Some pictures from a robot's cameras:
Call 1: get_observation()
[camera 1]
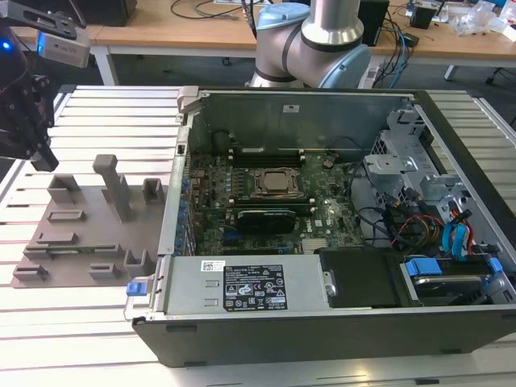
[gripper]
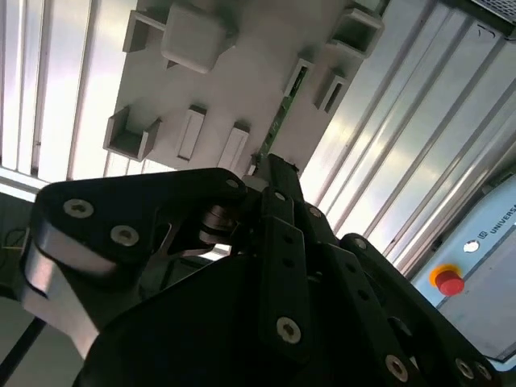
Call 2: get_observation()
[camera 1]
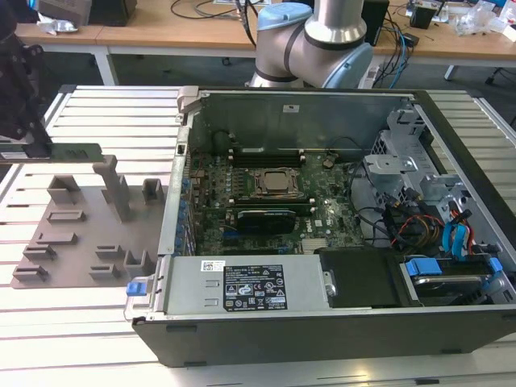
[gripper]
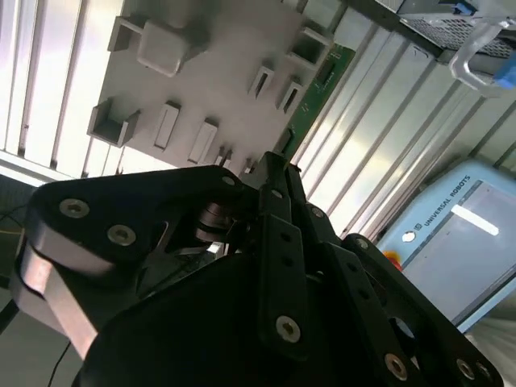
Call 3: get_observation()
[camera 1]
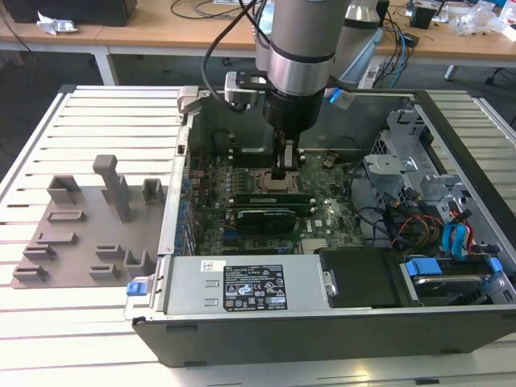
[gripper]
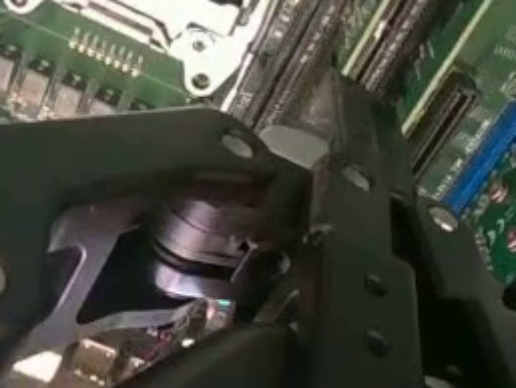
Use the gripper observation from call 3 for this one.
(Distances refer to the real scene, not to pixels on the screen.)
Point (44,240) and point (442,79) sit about 15.9 centimeters from each other.
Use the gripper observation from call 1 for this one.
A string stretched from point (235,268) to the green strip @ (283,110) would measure 24.2 centimeters.
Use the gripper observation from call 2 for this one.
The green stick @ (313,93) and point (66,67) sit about 31.1 centimeters from each other.
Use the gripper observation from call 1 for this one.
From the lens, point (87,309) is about 6.6 centimeters away.
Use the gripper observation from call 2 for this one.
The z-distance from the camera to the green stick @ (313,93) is 17.2 centimeters.
